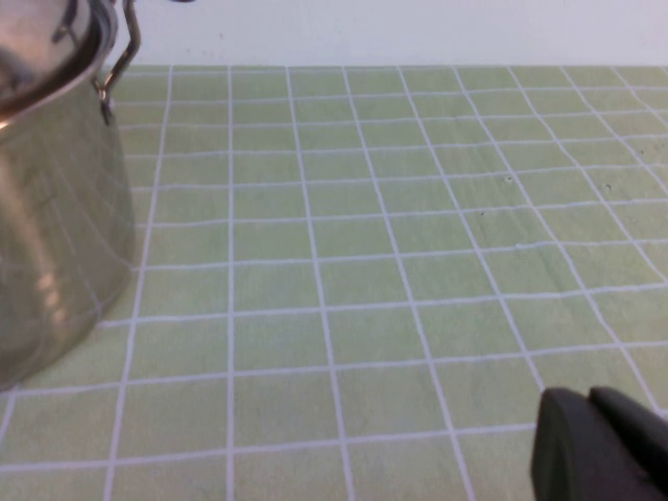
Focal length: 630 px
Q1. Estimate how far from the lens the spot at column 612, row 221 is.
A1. Estimated at 427 millimeters.

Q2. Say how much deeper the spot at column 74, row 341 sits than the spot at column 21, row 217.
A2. The spot at column 74, row 341 sits 60 millimeters further back.

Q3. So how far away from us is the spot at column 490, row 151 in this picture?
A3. Its depth is about 485 millimeters.

